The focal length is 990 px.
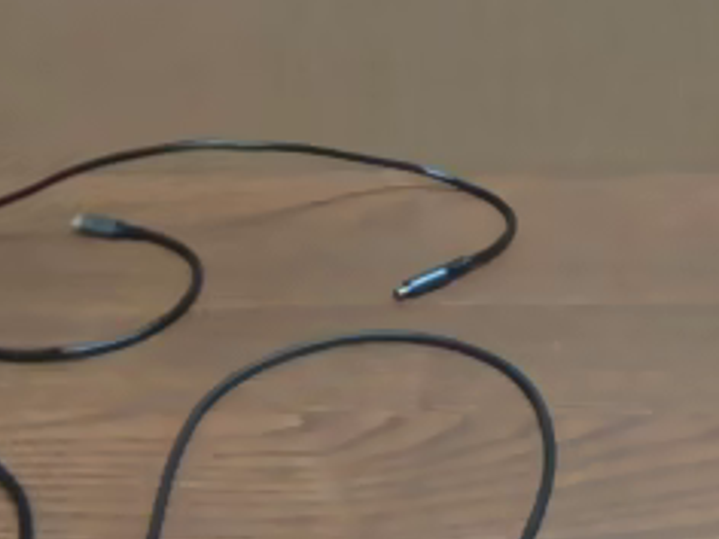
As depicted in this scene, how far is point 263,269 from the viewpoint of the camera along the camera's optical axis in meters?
0.522

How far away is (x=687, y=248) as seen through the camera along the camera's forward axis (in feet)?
1.671

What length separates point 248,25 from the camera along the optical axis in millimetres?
599

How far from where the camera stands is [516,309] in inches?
18.45

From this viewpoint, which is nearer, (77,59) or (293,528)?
(293,528)

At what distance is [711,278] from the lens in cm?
48.1

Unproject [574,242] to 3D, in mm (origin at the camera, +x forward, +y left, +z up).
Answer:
(526, -117, 15)

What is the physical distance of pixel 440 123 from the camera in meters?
0.609

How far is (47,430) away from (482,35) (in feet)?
1.080

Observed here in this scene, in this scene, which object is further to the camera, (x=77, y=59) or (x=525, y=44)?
(x=77, y=59)

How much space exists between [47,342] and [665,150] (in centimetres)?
37.0

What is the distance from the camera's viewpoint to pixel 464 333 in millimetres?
453

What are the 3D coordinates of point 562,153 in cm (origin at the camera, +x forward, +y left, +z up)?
(60.7, -12.7, 7.1)

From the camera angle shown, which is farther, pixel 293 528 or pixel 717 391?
pixel 717 391

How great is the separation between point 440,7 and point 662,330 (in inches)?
9.53

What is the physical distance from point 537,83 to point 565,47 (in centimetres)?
2.7

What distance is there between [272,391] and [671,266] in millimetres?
214

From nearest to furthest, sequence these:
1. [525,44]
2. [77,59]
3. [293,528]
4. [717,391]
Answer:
[293,528], [717,391], [525,44], [77,59]

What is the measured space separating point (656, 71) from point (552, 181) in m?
0.089

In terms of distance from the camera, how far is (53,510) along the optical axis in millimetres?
370

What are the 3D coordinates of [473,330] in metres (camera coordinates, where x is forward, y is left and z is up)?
(0.455, -0.054, -0.028)

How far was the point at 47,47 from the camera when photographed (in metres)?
0.622

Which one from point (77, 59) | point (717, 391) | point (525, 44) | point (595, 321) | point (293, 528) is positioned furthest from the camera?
point (77, 59)
